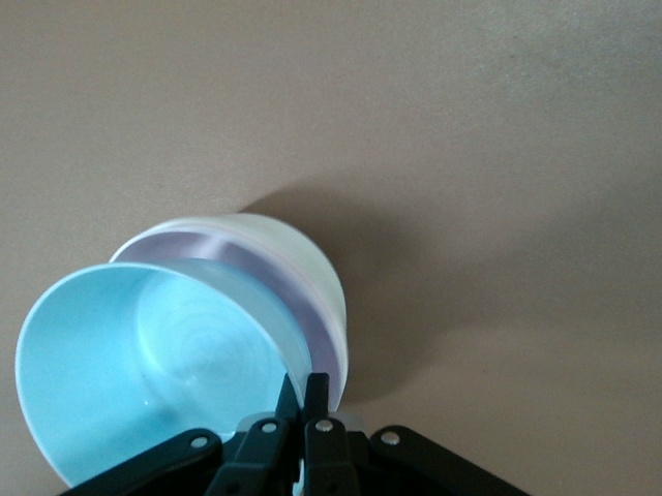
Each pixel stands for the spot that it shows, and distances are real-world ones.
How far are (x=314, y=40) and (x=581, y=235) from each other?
6.35 inches

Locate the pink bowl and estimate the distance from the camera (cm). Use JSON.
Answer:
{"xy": [259, 267], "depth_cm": 16.9}

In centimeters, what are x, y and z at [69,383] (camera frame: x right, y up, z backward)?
(-10.9, -5.5, -16.3)

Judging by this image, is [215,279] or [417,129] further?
[417,129]

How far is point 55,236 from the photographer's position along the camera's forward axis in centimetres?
24.5

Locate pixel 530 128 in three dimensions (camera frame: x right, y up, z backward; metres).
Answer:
(0.092, 0.057, -0.187)

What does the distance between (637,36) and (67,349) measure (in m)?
0.273

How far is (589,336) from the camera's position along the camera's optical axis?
0.205 metres

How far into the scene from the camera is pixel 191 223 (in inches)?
7.39

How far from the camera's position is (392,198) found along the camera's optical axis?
8.15 inches

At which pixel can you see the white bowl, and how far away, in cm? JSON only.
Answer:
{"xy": [305, 264], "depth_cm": 18.7}

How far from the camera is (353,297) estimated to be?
0.222m

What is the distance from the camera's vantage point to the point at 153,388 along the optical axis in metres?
0.191

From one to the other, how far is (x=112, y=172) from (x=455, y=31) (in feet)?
0.645

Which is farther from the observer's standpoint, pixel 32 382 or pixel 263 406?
pixel 263 406

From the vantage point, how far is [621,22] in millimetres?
170

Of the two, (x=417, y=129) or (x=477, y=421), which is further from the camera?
(x=477, y=421)

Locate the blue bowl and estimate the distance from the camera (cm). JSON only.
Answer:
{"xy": [134, 362], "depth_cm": 18.7}

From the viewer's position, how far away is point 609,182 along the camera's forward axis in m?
0.186
